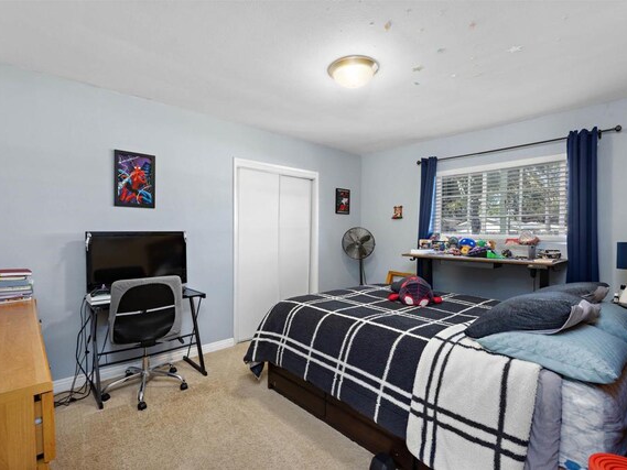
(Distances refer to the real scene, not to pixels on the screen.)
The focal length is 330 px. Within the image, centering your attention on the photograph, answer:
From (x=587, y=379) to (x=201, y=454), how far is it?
1.92 metres

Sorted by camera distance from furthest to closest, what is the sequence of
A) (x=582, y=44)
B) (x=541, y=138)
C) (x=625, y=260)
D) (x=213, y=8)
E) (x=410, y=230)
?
(x=410, y=230) > (x=541, y=138) > (x=625, y=260) > (x=582, y=44) > (x=213, y=8)

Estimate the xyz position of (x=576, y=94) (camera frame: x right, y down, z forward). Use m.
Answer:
(2.16, -1.16, 2.76)

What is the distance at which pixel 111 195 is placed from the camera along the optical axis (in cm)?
274

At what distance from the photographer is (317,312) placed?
236 cm

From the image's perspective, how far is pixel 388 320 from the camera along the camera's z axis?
2.07m

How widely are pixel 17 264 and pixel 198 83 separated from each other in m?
1.90

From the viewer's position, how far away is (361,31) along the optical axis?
188 centimetres

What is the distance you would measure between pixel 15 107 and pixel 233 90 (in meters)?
1.55

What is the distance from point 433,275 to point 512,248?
1001mm

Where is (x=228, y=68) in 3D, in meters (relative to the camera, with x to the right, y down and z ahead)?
(-0.61, -1.18, 2.32)

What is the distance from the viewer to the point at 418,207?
4.25 meters

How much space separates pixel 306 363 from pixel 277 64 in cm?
205

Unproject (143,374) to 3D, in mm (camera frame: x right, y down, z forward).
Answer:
(-1325, 1092, 2525)

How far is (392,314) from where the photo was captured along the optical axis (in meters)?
2.23

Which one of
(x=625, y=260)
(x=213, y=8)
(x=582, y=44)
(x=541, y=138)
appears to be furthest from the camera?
(x=541, y=138)

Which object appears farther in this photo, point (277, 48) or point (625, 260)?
point (625, 260)

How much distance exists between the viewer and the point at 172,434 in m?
2.03

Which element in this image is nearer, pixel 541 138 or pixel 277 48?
pixel 277 48

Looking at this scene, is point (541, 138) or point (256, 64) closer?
point (256, 64)

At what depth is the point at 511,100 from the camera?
2890mm

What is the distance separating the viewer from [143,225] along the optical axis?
2.92 m

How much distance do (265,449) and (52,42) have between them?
9.17 feet
